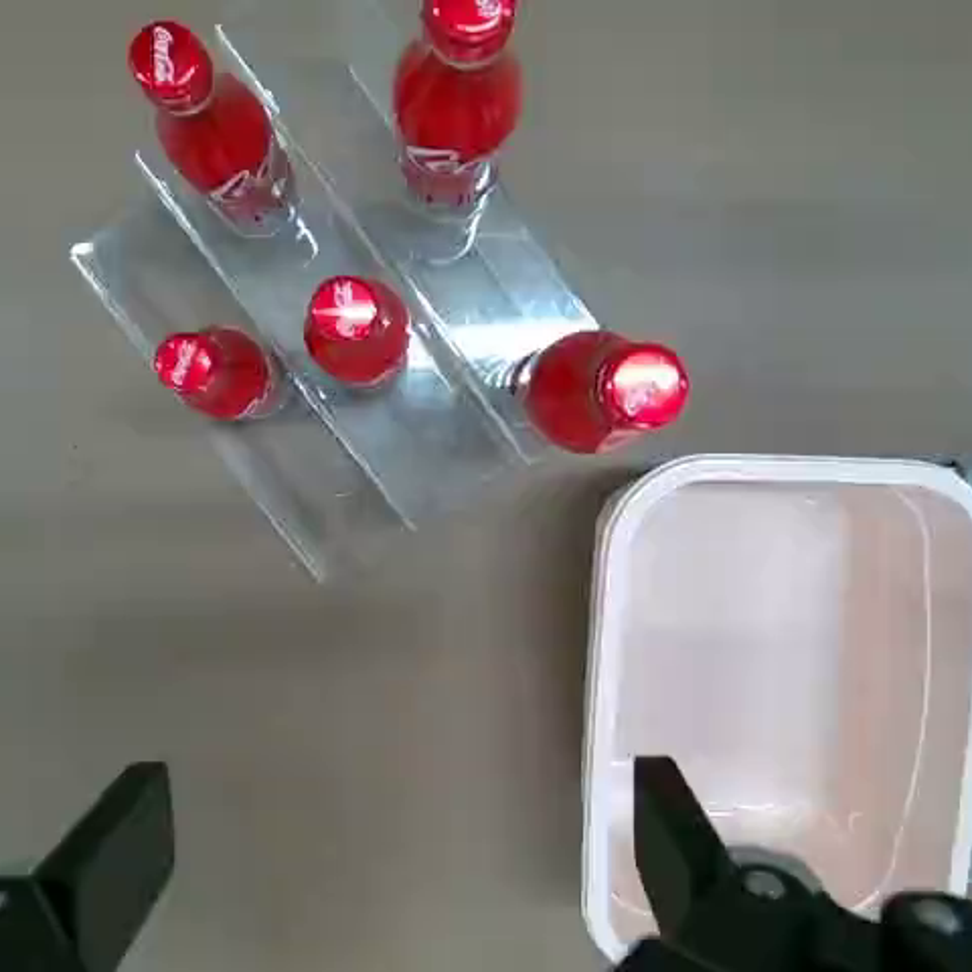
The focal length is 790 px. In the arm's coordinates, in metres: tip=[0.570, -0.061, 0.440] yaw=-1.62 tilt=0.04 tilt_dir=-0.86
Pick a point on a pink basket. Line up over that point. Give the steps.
Pink basket: at (604, 669)
Where the gripper would land: (426, 511)
Error right in the image ≈ 0.104 m
Error up in the image ≈ -0.076 m
Image right, in the arm's axes = (cos(yaw), sin(yaw)) = (cos(-1.62), sin(-1.62)) = (-0.049, -0.999)
Image up, in the arm's axes = (-sin(yaw), cos(yaw)) = (0.999, -0.049)
Move = error right · image right + error up · image up = 0.104 · (-0.049, -0.999) + (-0.076) · (0.999, -0.049) = (-0.081, -0.100) m
New position = tip + move = (0.570, -0.061) + (-0.081, -0.100) = (0.489, -0.161) m
Distance to move = √((-0.081)² + (-0.100)²) = 0.129 m
Lined up before moving (within 0.02 m)? 0.129 ≥ 0.02, so no
